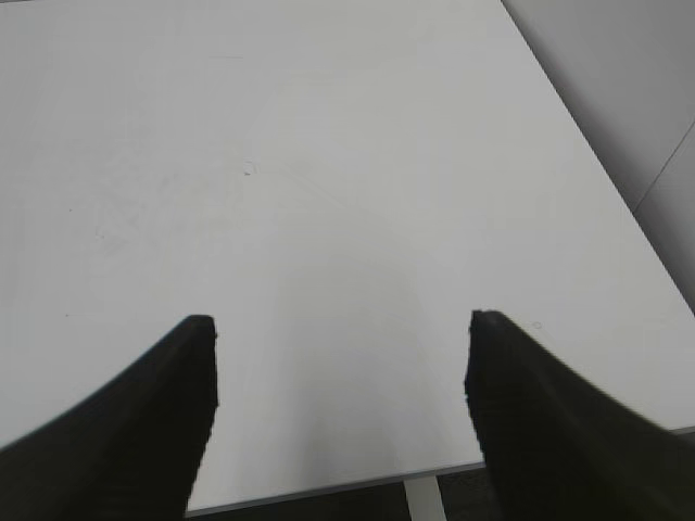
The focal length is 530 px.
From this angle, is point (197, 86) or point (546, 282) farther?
point (197, 86)

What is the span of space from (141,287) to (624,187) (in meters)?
0.40

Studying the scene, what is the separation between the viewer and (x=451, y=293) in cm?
37.2

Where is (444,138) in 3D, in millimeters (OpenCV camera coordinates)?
(82, -89, 462)

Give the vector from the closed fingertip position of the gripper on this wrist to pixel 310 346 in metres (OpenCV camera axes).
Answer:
(-0.025, 0.044, 0.229)

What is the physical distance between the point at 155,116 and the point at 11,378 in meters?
0.25

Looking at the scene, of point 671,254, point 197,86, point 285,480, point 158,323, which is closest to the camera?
point 285,480

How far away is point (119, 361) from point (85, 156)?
0.645 feet

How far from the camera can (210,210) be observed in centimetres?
41.8

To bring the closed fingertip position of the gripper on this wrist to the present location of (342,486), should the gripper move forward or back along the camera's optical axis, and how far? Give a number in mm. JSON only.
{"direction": "forward", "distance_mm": 181}

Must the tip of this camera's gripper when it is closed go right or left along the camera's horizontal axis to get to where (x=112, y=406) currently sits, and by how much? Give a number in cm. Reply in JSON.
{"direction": "left", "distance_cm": 3.5}

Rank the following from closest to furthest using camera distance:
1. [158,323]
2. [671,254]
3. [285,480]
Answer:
1. [285,480]
2. [158,323]
3. [671,254]

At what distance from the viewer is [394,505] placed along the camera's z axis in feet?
1.03

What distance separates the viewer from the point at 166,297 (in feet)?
1.22

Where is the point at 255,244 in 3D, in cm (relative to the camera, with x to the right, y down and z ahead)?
(-7.1, 0.3, 40.0)

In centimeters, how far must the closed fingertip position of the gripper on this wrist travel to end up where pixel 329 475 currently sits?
21.2

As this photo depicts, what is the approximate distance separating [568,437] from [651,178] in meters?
0.42

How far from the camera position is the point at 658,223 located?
1.411 feet

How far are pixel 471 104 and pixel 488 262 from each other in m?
0.17

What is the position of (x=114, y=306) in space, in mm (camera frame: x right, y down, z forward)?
(-162, 45, 369)

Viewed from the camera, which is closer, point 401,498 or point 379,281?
point 401,498

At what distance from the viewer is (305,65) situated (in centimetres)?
52.0

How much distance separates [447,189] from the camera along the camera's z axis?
0.43m

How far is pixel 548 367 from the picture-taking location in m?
0.09

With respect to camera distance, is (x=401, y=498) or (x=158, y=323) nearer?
(x=401, y=498)

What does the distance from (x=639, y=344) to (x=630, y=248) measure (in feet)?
0.26

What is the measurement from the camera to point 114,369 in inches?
13.45
